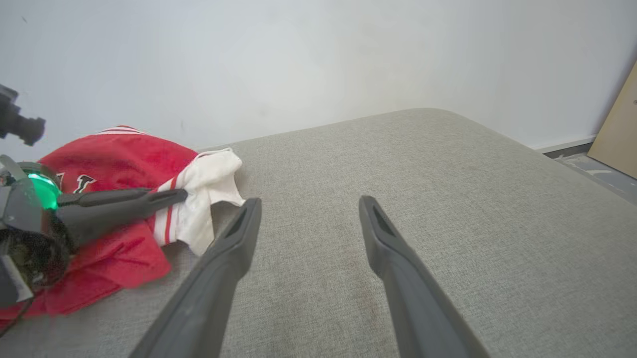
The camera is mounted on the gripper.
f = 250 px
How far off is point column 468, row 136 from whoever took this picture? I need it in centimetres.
It's roughly 34.8 centimetres from the lens.
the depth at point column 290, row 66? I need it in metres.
Looks like 0.520 metres.
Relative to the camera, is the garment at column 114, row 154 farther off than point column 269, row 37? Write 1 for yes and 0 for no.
0
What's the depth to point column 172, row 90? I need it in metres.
About 0.500 metres from the camera.
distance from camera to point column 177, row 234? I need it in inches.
The depth is 7.8 inches.
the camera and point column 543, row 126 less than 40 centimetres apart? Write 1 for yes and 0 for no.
0
